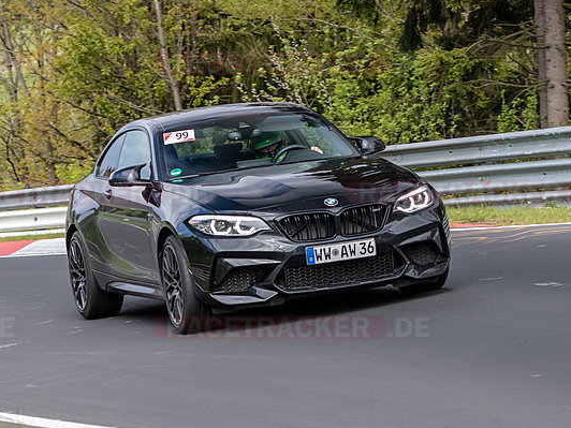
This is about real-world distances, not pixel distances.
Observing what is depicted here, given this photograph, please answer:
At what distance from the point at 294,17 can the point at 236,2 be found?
1.62m

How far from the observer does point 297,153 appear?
17.4m

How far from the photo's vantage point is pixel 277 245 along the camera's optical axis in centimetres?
1497

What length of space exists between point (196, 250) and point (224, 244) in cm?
28

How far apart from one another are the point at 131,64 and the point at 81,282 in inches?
1107

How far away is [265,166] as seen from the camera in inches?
667

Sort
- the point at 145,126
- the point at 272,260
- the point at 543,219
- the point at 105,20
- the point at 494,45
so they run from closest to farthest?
the point at 272,260
the point at 145,126
the point at 543,219
the point at 494,45
the point at 105,20

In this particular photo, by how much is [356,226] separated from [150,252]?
7.18ft

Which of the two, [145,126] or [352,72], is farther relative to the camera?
[352,72]

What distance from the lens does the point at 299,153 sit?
687 inches

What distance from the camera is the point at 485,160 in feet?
92.4

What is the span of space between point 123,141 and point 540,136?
29.6 ft

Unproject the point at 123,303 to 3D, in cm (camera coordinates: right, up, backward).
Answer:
(-157, -87, -2153)

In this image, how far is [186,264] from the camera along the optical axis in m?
15.4

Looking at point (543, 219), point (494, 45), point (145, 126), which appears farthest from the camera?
point (494, 45)

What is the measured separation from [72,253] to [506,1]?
20.9 metres

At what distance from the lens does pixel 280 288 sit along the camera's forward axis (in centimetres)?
1510

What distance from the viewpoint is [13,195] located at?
4015 cm

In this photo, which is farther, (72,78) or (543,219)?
(72,78)

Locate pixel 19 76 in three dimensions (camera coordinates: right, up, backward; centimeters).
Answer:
(-706, 365, -5876)

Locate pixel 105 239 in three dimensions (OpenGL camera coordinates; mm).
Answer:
(-1523, -218, -18727)

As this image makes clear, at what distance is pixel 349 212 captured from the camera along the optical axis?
1523 centimetres

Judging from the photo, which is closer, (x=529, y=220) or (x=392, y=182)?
(x=392, y=182)
